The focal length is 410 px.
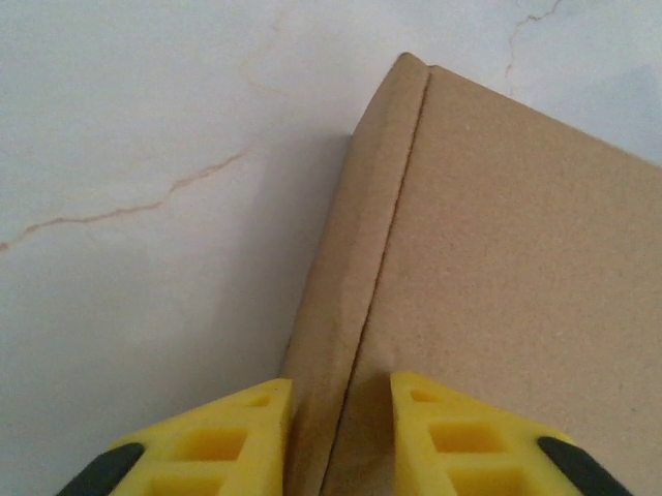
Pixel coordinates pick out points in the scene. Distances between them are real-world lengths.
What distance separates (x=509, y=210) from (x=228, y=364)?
91mm

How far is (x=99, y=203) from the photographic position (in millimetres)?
108

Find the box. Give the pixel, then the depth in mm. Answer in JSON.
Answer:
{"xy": [517, 258], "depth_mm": 103}

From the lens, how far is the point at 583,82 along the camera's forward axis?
0.237 meters

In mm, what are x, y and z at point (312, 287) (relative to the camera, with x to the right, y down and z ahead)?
(-5, 12, 119)

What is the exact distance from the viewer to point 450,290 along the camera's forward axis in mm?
95

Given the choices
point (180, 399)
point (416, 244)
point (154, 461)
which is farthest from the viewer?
point (180, 399)

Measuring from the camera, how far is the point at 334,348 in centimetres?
8.4

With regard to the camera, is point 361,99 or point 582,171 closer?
point 582,171

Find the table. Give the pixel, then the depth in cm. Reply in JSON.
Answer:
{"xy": [145, 155], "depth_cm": 11.4}

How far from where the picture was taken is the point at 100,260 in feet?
0.351

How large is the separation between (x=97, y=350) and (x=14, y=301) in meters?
0.022

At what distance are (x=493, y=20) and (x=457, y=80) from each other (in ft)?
0.410

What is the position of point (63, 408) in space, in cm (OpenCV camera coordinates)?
(-6.7, 4.0, 10.1)

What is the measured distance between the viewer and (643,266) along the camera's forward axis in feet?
0.398

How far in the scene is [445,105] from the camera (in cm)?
10.2

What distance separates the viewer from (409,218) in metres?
0.094

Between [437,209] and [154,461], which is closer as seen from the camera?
[154,461]

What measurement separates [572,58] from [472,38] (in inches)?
3.38
